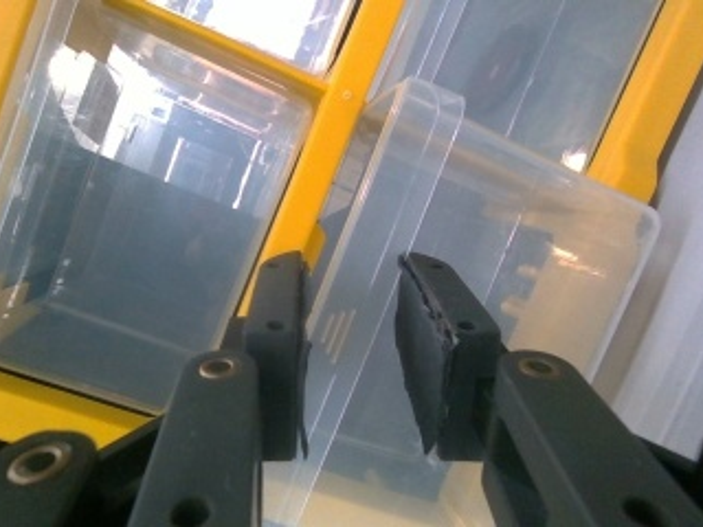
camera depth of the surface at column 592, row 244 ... 11 cm
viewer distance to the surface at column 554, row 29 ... 17 cm
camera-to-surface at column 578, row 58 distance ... 17 cm
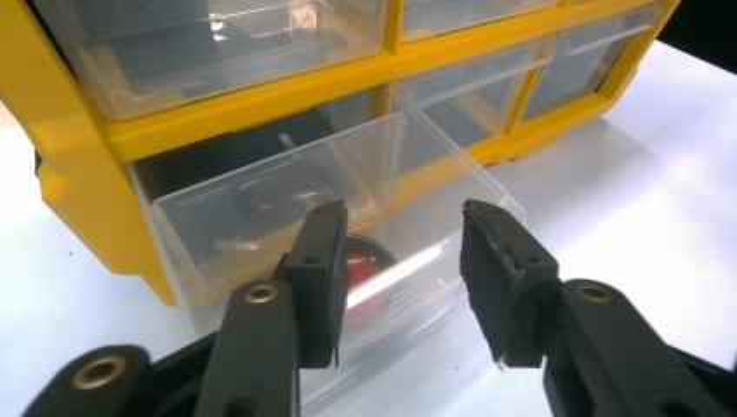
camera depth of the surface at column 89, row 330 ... 20 cm
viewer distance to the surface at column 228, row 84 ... 14 cm
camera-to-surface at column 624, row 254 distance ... 26 cm
